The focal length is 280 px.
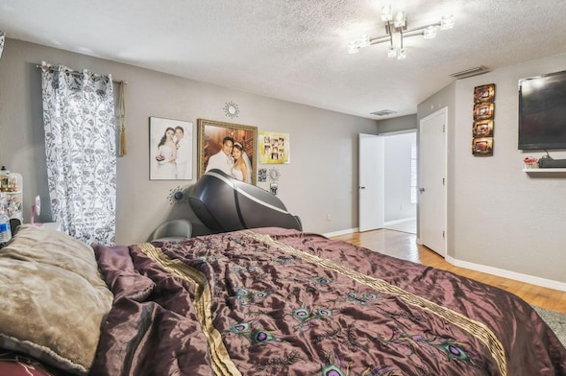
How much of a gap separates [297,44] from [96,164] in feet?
7.81

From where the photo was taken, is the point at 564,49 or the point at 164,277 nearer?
the point at 164,277

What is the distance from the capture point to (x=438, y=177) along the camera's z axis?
405 cm

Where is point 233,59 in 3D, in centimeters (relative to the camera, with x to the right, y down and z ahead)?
(-53, -139, 299)

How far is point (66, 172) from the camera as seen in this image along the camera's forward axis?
275cm

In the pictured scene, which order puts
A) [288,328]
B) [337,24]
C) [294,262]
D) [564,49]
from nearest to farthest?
[288,328]
[294,262]
[337,24]
[564,49]

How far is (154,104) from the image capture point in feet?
10.9

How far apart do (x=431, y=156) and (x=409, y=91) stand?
3.43 feet

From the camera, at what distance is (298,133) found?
4762 millimetres

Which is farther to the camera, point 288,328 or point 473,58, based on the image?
point 473,58

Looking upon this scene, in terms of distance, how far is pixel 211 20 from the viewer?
223cm

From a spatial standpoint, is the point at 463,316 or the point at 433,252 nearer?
the point at 463,316

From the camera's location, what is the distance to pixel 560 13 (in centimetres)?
210

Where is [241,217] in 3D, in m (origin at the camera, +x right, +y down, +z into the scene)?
(-0.51, 0.36, 3.44)

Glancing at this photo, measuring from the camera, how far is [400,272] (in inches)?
57.8

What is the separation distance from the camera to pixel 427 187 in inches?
174

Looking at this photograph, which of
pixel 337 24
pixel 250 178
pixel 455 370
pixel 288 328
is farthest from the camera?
pixel 250 178

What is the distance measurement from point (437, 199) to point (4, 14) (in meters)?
5.07

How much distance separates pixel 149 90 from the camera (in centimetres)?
330

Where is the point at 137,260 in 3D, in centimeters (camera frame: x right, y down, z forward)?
(-81, 41, 157)

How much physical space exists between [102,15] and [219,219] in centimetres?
218

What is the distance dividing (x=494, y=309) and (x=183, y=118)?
11.6ft

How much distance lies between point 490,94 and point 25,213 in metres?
5.11
